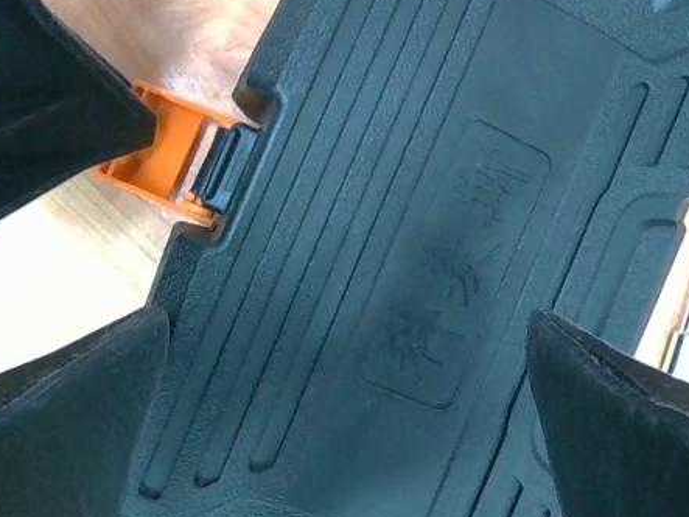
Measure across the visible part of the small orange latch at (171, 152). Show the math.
Actual size ≈ 3.5 cm
Edge pixels: (152, 201), (190, 104)
Apparent size = √((190 − 152)² + (201 − 104)²) = 104 px
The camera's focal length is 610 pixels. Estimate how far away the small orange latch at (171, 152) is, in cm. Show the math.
Depth = focal length × actual size / apparent size = 610 × 3.5 / 104 = 20.5 cm
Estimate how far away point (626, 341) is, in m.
0.182
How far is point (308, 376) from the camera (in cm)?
16.2
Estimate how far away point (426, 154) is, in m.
0.166
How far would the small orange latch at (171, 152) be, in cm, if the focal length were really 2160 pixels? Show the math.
Depth = focal length × actual size / apparent size = 2160 × 3.5 / 104 = 72.7 cm
